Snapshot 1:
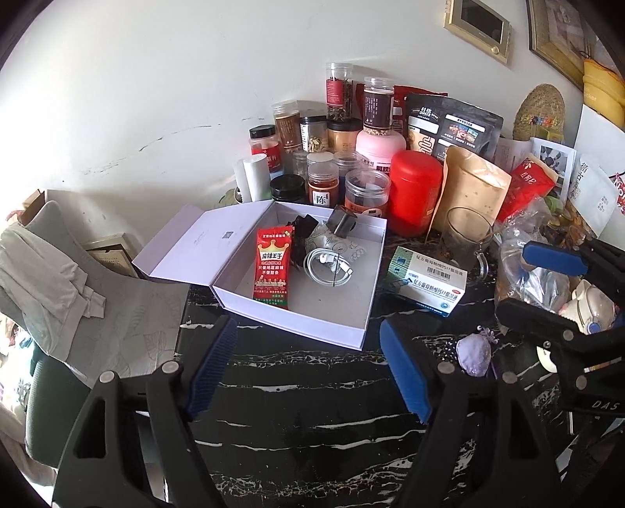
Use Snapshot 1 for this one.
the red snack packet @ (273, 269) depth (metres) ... 0.407
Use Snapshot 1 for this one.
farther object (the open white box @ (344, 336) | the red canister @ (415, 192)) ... red canister
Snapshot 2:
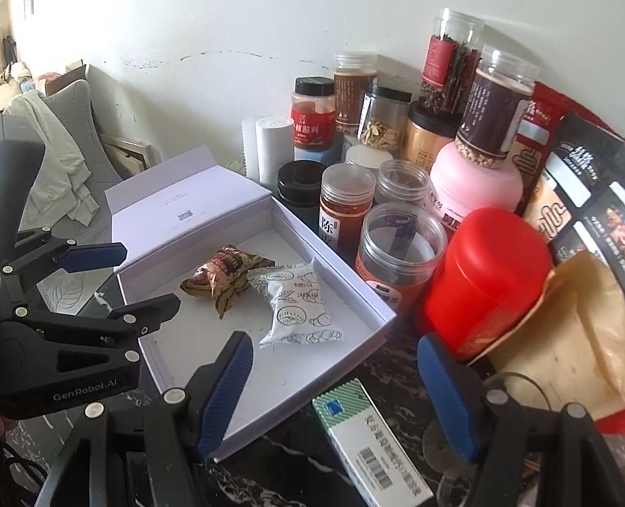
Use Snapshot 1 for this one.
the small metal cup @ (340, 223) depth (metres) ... 0.451
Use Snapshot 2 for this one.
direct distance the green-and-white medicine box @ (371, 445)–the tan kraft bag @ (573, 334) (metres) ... 0.177
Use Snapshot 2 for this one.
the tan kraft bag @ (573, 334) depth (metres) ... 0.153
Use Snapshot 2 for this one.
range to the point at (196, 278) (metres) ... 0.315
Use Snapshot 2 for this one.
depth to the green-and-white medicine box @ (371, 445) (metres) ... 0.183
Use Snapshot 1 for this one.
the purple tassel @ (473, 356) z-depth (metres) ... 0.277
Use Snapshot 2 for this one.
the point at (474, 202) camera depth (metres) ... 0.257
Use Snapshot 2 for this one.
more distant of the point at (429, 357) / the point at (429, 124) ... point at (429, 124)
